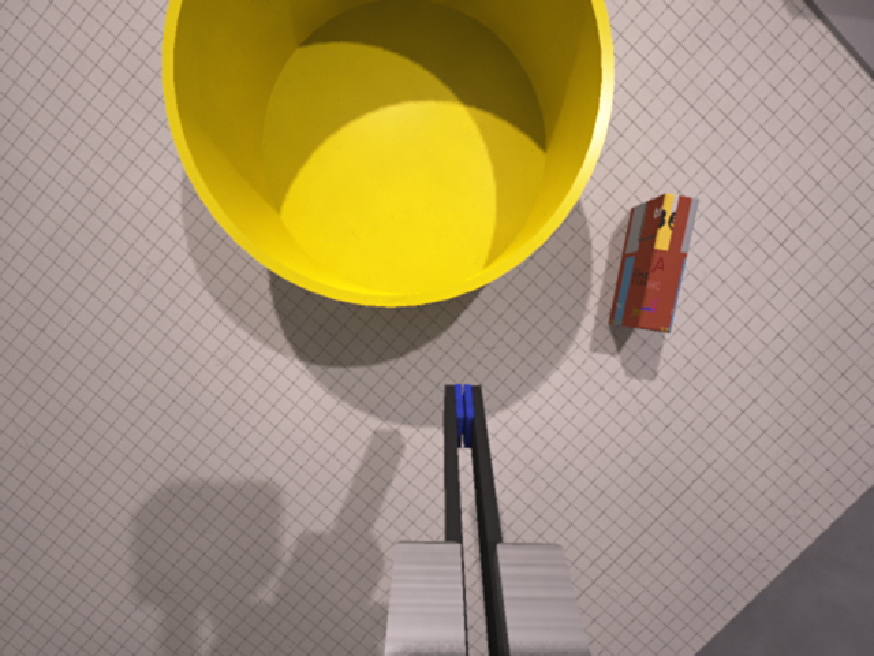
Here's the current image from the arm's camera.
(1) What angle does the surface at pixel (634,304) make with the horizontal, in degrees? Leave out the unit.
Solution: 90
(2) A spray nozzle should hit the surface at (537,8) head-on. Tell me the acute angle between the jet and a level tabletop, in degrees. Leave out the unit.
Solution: 0
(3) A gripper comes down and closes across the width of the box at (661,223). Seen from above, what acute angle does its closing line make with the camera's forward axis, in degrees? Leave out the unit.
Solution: 81
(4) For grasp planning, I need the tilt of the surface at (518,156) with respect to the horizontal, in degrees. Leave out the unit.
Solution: 0
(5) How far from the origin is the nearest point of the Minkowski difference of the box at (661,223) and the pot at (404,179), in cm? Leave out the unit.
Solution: 4
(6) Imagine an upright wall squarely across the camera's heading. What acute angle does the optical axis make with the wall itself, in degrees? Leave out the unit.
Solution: 5
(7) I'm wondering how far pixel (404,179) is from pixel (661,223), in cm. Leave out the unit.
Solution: 12
